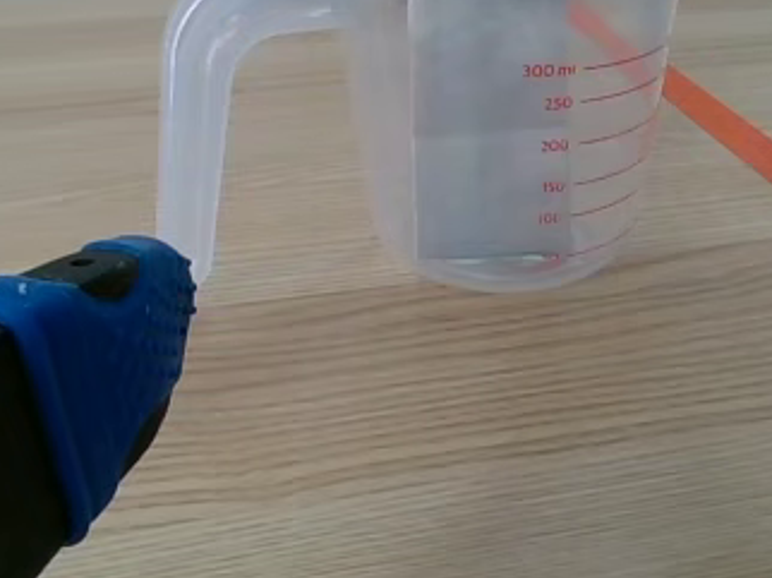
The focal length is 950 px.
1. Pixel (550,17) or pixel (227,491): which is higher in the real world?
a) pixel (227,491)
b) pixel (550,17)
b
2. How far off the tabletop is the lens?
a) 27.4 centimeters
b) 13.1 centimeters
b
